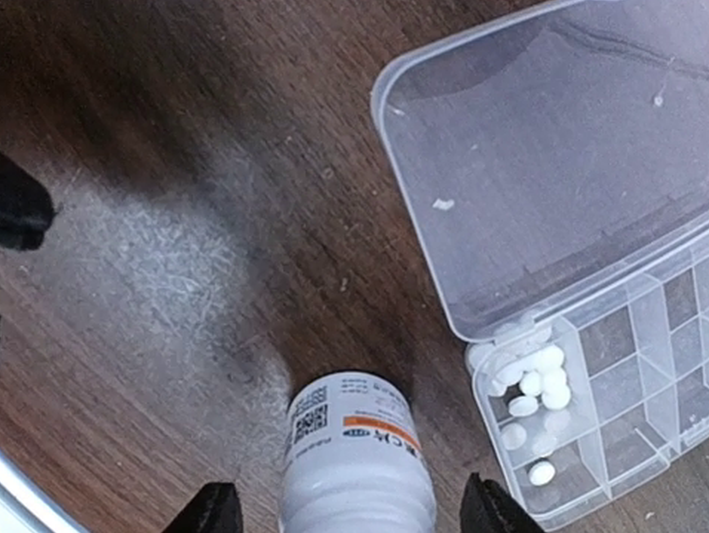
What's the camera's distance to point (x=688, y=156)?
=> Depth: 11.5 cm.
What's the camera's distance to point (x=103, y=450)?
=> Depth: 12.9 cm.
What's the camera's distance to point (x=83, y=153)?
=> Depth: 10.6 cm.
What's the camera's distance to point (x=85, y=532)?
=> Depth: 13.9 cm.
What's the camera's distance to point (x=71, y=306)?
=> Depth: 11.6 cm.
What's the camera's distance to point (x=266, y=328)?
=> Depth: 12.1 cm.
